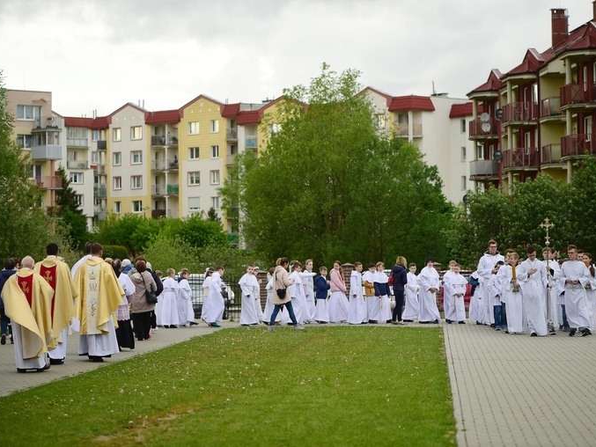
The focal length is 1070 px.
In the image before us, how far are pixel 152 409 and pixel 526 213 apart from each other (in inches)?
1363

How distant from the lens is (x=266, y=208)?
5902 centimetres

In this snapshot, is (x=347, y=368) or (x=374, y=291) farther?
(x=374, y=291)

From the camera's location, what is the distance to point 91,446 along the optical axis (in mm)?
9921

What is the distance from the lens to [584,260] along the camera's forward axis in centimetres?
2567

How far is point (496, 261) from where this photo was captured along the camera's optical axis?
94.0 ft

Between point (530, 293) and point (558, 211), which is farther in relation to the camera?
point (558, 211)

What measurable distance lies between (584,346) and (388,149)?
113 feet

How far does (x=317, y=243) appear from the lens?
2348 inches

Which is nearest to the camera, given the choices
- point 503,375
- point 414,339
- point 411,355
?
point 503,375

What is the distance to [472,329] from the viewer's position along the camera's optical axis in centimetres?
2784

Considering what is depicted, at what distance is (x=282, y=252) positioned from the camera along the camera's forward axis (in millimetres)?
60452

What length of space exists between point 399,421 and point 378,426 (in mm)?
382

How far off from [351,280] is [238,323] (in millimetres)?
3838

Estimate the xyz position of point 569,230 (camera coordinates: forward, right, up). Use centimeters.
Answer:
(4453, 1131, -28)

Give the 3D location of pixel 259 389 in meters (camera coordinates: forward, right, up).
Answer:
(13.99, -0.51, -2.17)

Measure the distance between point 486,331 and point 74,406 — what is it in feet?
53.5

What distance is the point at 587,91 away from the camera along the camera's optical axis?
55237 mm

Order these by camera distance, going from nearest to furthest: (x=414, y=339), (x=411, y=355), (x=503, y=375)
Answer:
(x=503, y=375), (x=411, y=355), (x=414, y=339)

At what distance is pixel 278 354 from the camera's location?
19662 mm

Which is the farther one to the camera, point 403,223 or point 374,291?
point 403,223

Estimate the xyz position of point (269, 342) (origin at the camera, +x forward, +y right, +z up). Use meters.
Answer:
(22.70, -0.60, -2.53)

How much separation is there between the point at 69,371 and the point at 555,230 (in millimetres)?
31145
